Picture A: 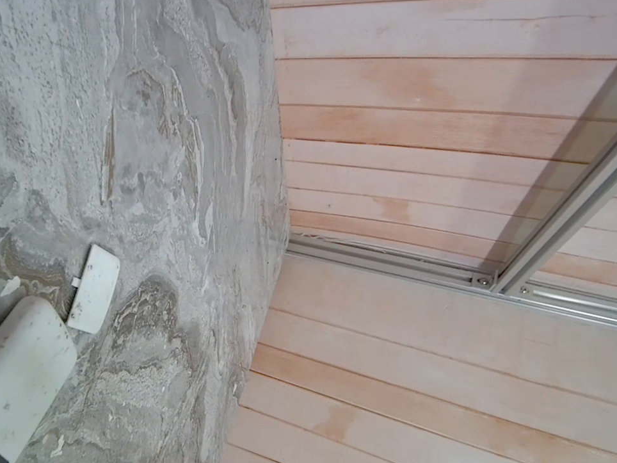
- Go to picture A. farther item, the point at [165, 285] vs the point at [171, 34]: The point at [165, 285]
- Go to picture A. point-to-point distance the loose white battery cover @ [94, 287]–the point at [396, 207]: 24.5 inches
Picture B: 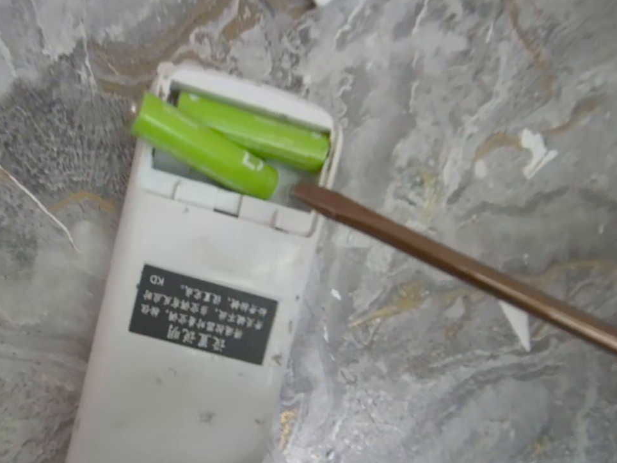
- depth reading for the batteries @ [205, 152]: 4.3 inches
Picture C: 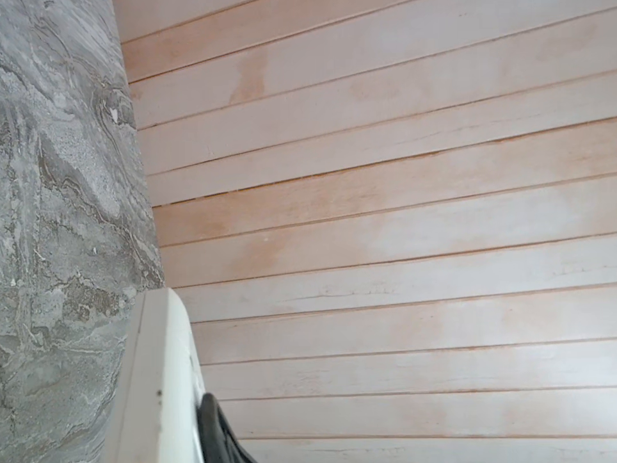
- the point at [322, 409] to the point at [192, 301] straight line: 11.4 inches
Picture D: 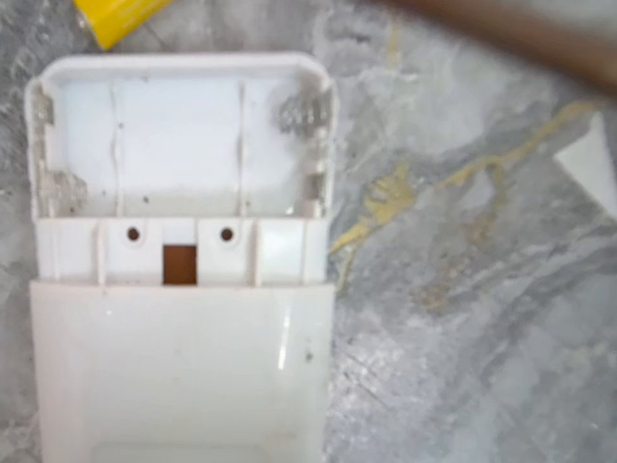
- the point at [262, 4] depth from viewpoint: 3.3 inches
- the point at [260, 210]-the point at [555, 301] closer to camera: The point at [260, 210]
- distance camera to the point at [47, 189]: 2.6 inches
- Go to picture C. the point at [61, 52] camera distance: 16.8 inches
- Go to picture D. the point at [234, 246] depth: 2.8 inches
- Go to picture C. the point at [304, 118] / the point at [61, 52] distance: 14.0 inches
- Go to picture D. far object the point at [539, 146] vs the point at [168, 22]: The point at [539, 146]
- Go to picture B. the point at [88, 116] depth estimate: 4.6 inches
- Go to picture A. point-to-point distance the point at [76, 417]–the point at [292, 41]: 18.1 inches
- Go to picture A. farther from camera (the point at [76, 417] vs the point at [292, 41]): The point at [292, 41]
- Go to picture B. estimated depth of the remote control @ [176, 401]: 4.2 inches
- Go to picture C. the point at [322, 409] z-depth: 30.0 inches
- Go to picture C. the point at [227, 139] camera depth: 26.9 inches
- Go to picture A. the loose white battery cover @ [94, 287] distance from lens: 9.2 inches
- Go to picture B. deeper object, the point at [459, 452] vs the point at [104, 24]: The point at [459, 452]
